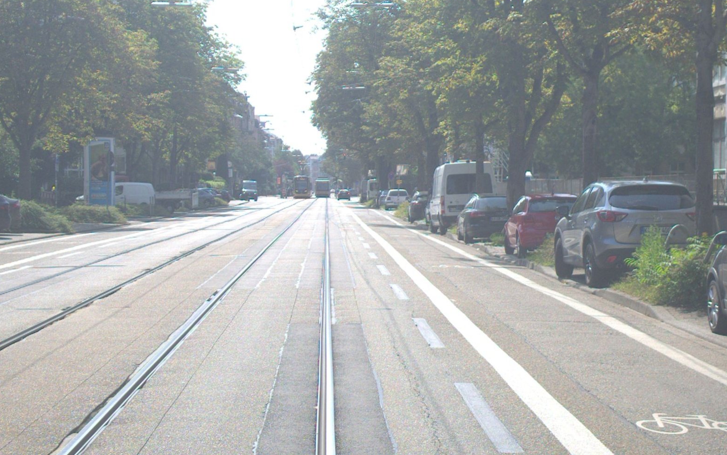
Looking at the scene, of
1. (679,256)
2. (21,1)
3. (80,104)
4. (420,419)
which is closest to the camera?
(420,419)

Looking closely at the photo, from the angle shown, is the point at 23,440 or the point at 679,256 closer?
the point at 23,440

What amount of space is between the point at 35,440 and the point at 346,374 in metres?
3.68

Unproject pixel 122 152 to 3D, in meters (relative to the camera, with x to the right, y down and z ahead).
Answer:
(-11.96, -3.69, 78.99)

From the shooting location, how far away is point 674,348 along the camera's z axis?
50.4ft

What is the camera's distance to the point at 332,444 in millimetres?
9519

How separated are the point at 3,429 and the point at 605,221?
1605cm

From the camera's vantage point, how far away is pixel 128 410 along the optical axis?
1063 cm

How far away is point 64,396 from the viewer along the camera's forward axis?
11295 millimetres

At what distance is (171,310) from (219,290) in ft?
12.1

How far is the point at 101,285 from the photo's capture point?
2293cm

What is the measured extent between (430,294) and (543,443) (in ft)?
40.9

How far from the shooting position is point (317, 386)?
11.7 meters

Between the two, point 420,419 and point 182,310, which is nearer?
point 420,419

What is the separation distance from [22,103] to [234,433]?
5619 cm

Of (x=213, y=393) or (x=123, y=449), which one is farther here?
(x=213, y=393)

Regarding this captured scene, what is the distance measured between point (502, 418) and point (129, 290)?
12.8 meters

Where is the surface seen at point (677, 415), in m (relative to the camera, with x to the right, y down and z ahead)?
(2.16, 1.28, 10.96)

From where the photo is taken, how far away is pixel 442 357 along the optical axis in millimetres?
14043

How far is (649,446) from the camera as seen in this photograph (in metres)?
9.31

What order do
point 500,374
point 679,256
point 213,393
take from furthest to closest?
point 679,256
point 500,374
point 213,393

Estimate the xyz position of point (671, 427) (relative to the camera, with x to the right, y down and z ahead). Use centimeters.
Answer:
(198, 128, 1025)

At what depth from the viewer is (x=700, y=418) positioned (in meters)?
10.8
